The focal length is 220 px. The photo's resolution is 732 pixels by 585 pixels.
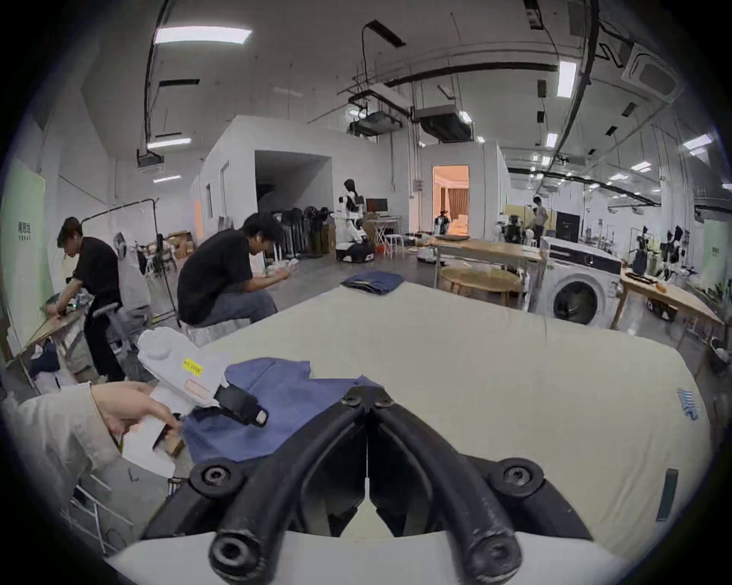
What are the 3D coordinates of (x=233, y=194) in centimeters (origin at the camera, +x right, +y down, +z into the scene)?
(-247.6, -184.7, 329.9)

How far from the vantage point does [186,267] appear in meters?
0.935

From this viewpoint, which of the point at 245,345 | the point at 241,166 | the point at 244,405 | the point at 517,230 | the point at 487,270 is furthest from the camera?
the point at 241,166

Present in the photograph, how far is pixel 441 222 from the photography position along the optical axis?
3.421 m

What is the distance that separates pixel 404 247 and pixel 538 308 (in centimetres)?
407.9

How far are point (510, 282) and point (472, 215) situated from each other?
188.73 inches

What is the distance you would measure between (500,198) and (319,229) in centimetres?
519.3

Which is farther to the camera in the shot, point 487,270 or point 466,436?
point 487,270

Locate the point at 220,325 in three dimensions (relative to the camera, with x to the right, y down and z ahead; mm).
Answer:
(-852, 194, 1083)

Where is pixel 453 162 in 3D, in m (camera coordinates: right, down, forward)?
(2.543, -3.807, 5.272)

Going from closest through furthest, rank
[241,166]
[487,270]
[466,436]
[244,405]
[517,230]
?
[244,405] < [466,436] < [487,270] < [517,230] < [241,166]

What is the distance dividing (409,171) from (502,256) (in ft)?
17.555

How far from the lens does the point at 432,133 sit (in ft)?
14.867

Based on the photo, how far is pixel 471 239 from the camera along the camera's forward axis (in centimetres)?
177.2

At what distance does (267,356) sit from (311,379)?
18.5 centimetres

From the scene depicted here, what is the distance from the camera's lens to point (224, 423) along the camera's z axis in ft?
1.079

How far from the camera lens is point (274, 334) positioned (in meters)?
0.714

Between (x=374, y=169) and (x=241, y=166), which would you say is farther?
(x=374, y=169)

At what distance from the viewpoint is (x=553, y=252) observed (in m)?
1.031

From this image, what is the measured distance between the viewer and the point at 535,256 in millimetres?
1150

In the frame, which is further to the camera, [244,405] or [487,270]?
[487,270]

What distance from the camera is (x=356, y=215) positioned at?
3.863 m

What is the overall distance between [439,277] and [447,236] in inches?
14.86
